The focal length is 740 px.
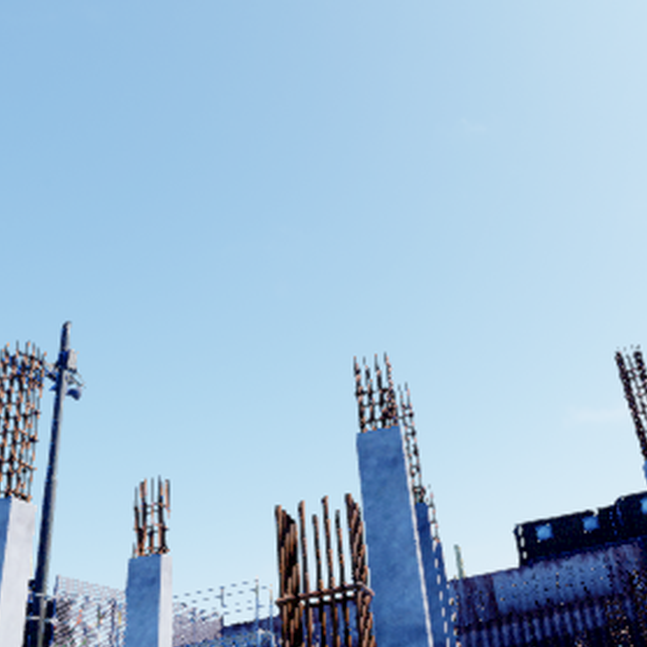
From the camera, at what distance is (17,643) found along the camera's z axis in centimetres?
1061

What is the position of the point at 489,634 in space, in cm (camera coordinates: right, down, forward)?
(833, 1456, 3586)

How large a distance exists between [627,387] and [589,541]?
3206 centimetres

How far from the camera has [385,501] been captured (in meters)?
9.78

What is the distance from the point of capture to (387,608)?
9.26m

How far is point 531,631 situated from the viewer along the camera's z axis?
35.5 metres

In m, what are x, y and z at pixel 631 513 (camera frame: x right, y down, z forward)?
(17.91, 10.80, 40.88)

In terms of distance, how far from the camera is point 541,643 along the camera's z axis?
115ft

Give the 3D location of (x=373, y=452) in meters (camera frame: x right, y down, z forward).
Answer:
(0.80, 1.65, 10.07)

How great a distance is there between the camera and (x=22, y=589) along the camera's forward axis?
1085 cm

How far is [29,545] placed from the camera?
36.5 ft

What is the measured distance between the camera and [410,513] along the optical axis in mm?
9645

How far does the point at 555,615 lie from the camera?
116 ft
